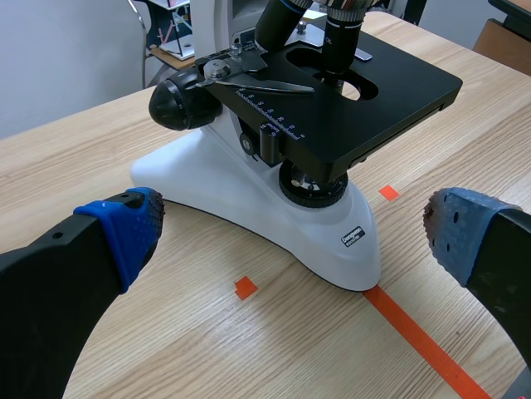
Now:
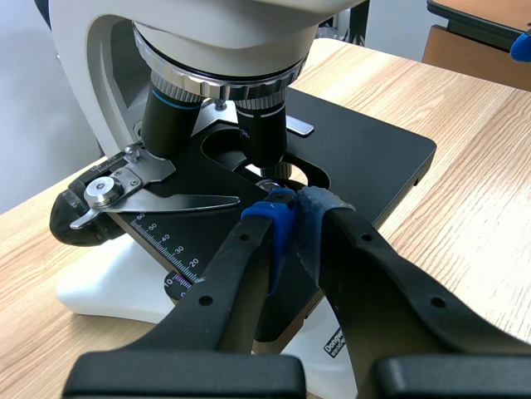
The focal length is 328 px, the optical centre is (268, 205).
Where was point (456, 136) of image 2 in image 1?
[484, 118]
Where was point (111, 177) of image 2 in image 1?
[223, 61]
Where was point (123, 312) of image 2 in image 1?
[181, 195]
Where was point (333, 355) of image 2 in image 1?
[347, 245]
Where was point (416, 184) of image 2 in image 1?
[440, 109]
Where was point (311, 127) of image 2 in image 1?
[370, 56]
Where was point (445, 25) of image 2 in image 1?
[502, 20]
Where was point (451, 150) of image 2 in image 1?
[477, 128]
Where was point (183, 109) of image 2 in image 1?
[293, 11]
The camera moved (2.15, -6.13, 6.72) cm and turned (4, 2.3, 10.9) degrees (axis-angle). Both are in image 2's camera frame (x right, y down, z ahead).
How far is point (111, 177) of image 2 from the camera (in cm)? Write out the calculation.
Same point in image 1: (223, 61)
Lens distortion: small
Without the rotation = (223, 61) rotated by (-4, -2.3, -10.9) degrees = (187, 98)
Shift in y = 98 - 177 = -79 px
Pixels from centre = 98 - 205 = -107 px
Depth = (focal length × move down - pixels from centre × move ahead) / shift = (328 × (-6.13) - (-107) × 6.72) / (-79) = (-2010.64 - (-719.04)) / (-79) = -1291.6 / (-79) = 16.3 cm
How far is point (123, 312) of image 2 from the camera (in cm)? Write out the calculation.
Same point in image 1: (181, 195)
Lens distortion: small
Without the rotation = (181, 195) rotated by (-4, -2.3, -10.9) degrees = (168, 236)
Shift in y = 236 - 312 = -76 px
Pixels from centre = 236 - 205 = 31 px
Depth = (focal length × move down - pixels from centre × move ahead) / shift = (328 × (-6.13) - 31 × 6.72) / (-76) = (-2010.64 - 208.32) / (-76) = -2218.96 / (-76) = 29.2 cm
